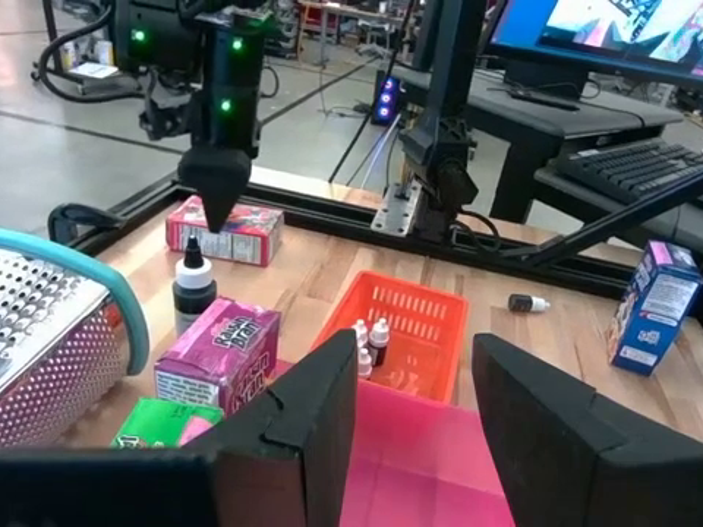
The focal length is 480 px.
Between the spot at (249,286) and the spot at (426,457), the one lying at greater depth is the spot at (249,286).
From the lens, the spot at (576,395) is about 7.1 cm away.
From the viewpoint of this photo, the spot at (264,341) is 28.5 cm away.
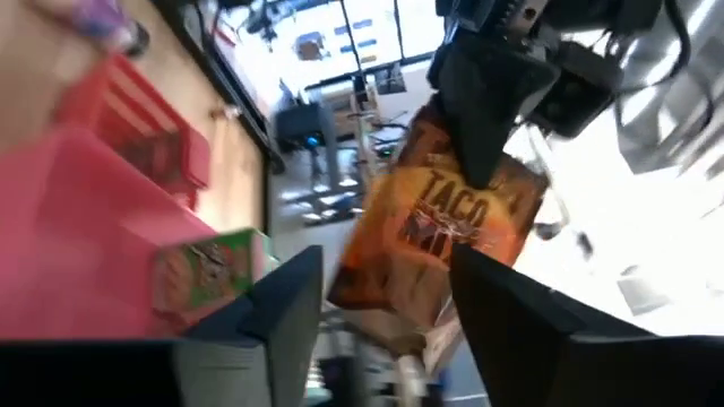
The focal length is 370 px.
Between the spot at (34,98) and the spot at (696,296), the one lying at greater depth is the spot at (696,296).
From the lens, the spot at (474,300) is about 8.9 cm away.
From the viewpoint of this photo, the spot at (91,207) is 34.5 cm away.
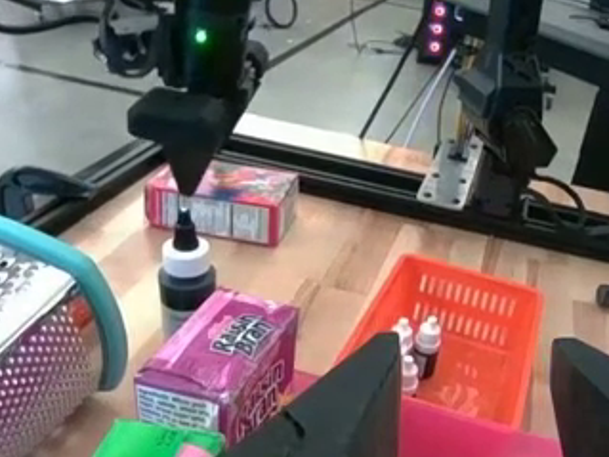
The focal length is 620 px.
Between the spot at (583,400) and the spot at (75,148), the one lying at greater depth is the spot at (75,148).
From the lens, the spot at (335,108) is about 334.1 cm away.
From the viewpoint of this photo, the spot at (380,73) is 391.2 cm away.
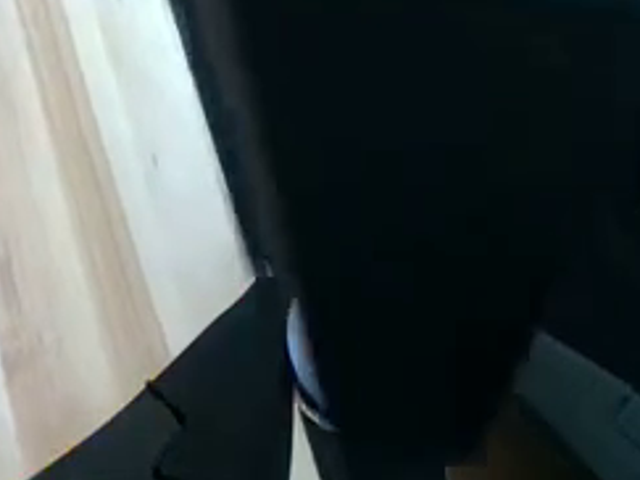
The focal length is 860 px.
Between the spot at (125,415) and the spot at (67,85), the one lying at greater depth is the spot at (67,85).
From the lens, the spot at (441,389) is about 6.3 cm away.
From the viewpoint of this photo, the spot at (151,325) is 35.4 cm away.
